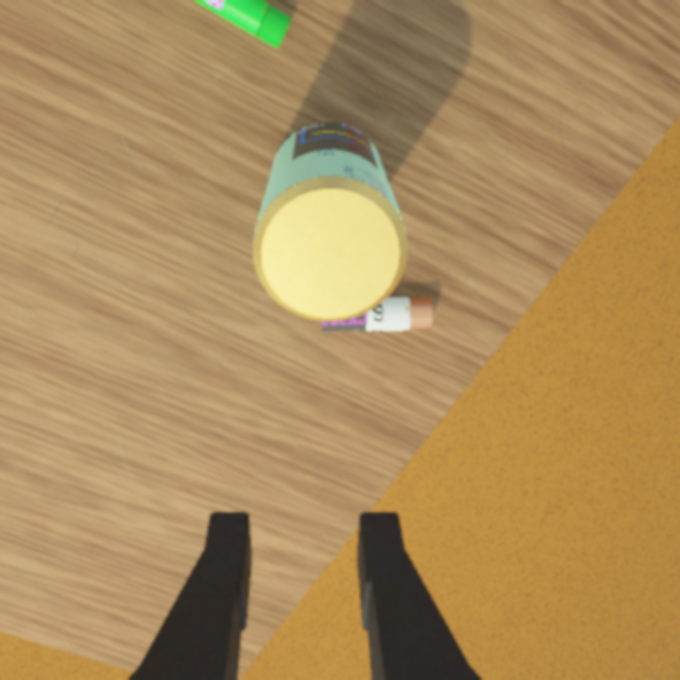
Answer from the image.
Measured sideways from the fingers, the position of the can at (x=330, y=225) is 1.1 cm to the right.
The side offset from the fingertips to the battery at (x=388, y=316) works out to 5.4 cm to the right.
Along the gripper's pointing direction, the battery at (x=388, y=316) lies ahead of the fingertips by 24.8 cm.
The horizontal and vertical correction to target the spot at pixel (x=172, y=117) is 7.5 cm to the left and 3.0 cm up.
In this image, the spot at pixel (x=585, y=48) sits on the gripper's right.
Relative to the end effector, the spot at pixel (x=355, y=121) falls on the right.
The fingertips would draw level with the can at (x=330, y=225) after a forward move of 15.0 cm.
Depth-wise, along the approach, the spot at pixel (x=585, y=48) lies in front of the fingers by 27.0 cm.
